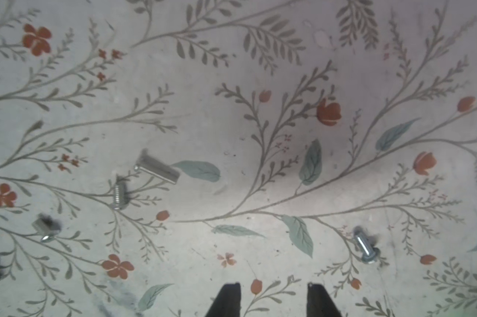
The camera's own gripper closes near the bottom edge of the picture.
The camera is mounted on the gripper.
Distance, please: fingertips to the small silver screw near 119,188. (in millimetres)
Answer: Approximately 99 mm.
